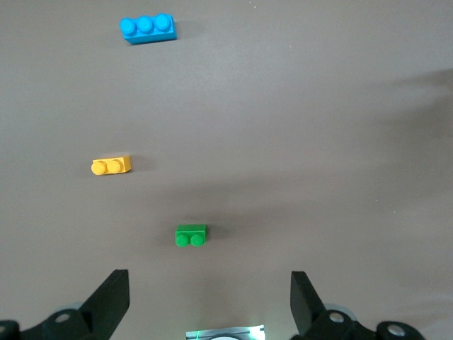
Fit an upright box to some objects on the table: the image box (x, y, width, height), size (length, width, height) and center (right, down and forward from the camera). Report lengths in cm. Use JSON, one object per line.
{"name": "blue toy brick", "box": [120, 13, 57, 32], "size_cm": [9.3, 3.9, 5.0], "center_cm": [-14.3, -26.3, 51.9]}
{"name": "yellow toy brick", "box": [91, 155, 41, 21], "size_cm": [6.1, 3.1, 5.5], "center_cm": [-23.1, -1.1, 56.3]}
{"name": "green toy brick", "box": [176, 225, 31, 22], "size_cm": [6.3, 3.1, 5.4], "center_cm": [-7.4, 13.8, 59.3]}

